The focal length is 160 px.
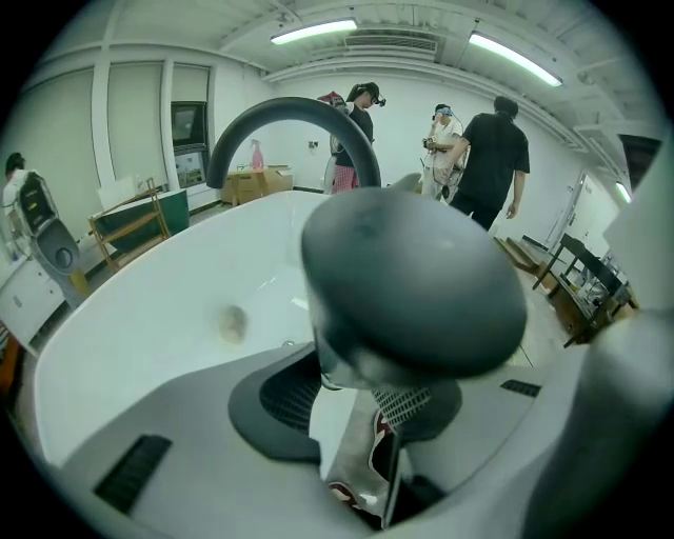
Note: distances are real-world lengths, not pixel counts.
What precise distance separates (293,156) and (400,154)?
85.02 inches

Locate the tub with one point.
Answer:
(159, 305)

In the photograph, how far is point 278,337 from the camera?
0.667 metres

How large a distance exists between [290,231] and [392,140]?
260.5 centimetres

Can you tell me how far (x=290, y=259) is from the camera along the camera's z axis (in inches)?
41.47

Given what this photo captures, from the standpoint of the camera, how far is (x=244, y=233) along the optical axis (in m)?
0.724

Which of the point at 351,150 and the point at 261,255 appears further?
the point at 261,255

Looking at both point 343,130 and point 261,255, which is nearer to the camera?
point 343,130

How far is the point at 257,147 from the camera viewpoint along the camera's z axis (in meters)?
0.877

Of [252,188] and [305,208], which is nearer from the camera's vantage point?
[305,208]

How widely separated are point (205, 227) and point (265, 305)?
1.550 feet

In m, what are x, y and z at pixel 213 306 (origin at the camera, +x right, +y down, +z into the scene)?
(-0.550, 0.177, 0.585)

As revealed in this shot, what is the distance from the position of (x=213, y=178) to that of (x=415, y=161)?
314.4 centimetres

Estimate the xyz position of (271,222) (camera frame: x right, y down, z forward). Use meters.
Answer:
(-0.391, -0.259, 0.870)

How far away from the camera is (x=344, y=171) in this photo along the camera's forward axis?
4.351ft

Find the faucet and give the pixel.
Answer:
(284, 116)

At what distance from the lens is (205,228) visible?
0.540 m

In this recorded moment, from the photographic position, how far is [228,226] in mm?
635

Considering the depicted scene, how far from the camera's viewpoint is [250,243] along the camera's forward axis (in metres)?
0.762
